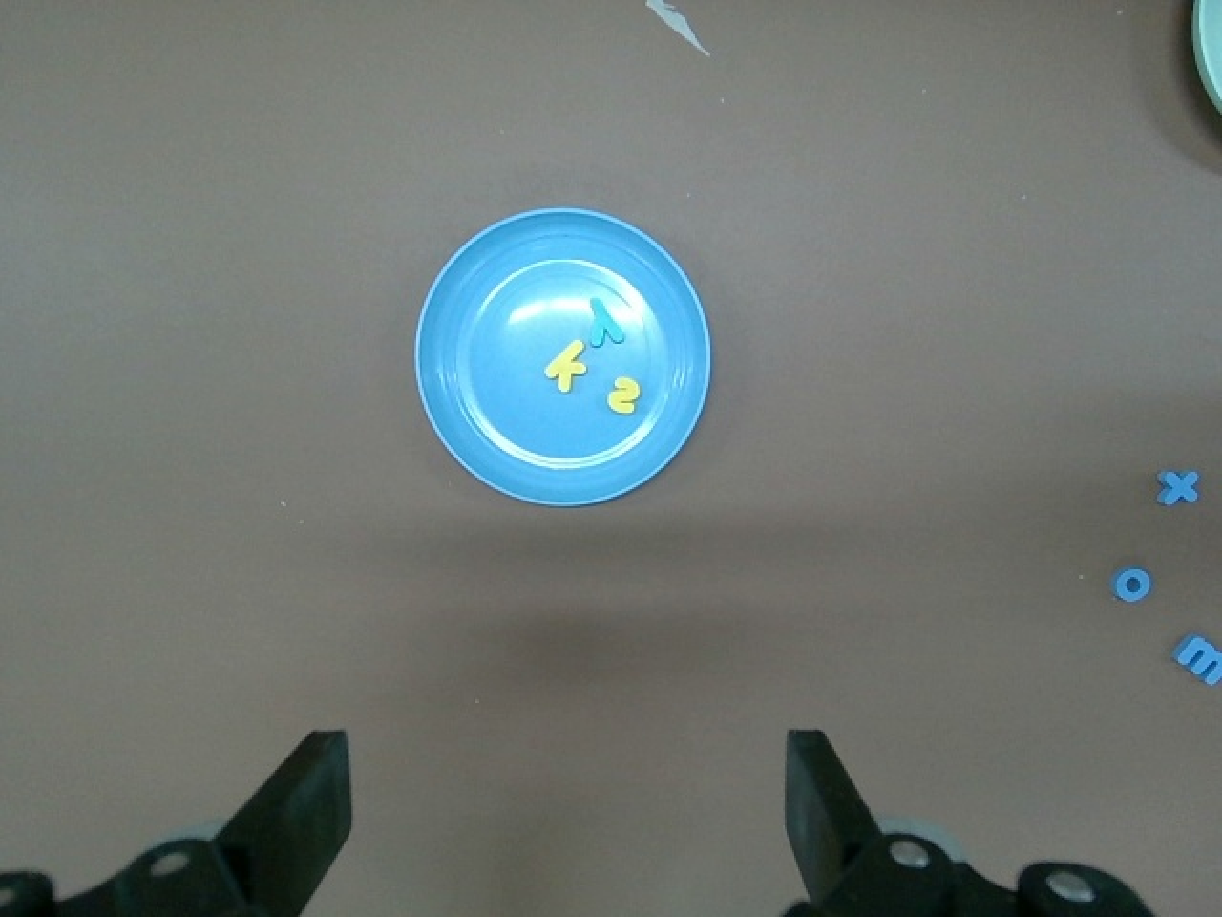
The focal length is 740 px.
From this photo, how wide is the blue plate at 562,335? 0.197 m.
